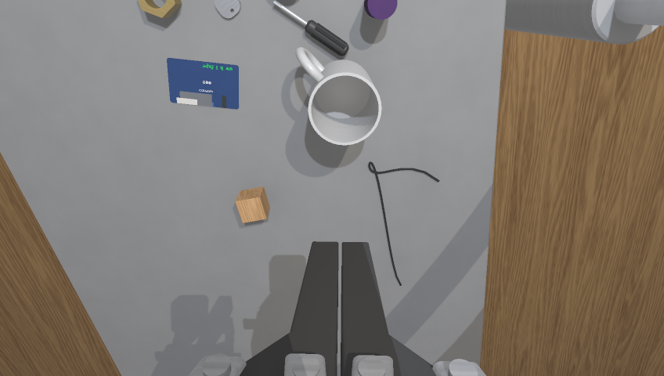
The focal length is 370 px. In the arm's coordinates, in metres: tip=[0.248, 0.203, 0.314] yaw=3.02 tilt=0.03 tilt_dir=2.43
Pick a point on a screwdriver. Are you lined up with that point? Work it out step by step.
Screwdriver: pixel (319, 33)
Where the gripper would land: (333, 70)
Error right in the image ≈ -0.015 m
Error up in the image ≈ 0.042 m
Image right, in the arm's axes = (cos(yaw), sin(yaw)) = (cos(3.02), sin(3.02)) = (-0.993, 0.121)
Image up, in the arm's axes = (-sin(yaw), cos(yaw)) = (-0.121, -0.993)
Move = error right × image right + error up × image up = -0.015 × (-0.993, 0.121) + 0.042 × (-0.121, -0.993) = (0.010, -0.044) m
Goal = tip + move = (0.248, 0.203) + (0.010, -0.044) = (0.258, 0.159) m
Distance to move = √(0.010² + (-0.044)²) = 0.045 m
Lined up (within 0.02 m)? 0.045 ≥ 0.02, so no
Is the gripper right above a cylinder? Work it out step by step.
Cylinder: pixel (380, 8)
Where the gripper would land: (333, 70)
Error right in the image ≈ 0.048 m
Error up in the image ≈ 0.068 m
Image right, in the arm's axes = (cos(yaw), sin(yaw)) = (cos(3.02), sin(3.02)) = (-0.993, 0.121)
Image up, in the arm's axes = (-sin(yaw), cos(yaw)) = (-0.121, -0.993)
Move = error right × image right + error up × image up = 0.048 × (-0.993, 0.121) + 0.068 × (-0.121, -0.993) = (-0.056, -0.062) m
Goal = tip + move = (0.248, 0.203) + (-0.056, -0.062) = (0.192, 0.141) m
Distance to move = √((-0.056)² + (-0.062)²) = 0.084 m
Lined up (within 0.02 m)? 0.084 ≥ 0.02, so no
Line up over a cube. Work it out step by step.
Cube: pixel (253, 204)
Where the gripper would land: (333, 70)
Error right in the image ≈ -0.105 m
Error up in the image ≈ -0.168 m
Image right, in the arm's axes = (cos(yaw), sin(yaw)) = (cos(3.02), sin(3.02)) = (-0.993, 0.121)
Image up, in the arm's axes = (-sin(yaw), cos(yaw)) = (-0.121, -0.993)
Move = error right × image right + error up × image up = -0.105 × (-0.993, 0.121) + (-0.168) × (-0.121, -0.993) = (0.125, 0.154) m
Goal = tip + move = (0.248, 0.203) + (0.125, 0.154) = (0.373, 0.357) m
Distance to move = √(0.125² + 0.154²) = 0.198 m
Lined up before the move (within 0.02 m)? 0.198 ≥ 0.02, so no
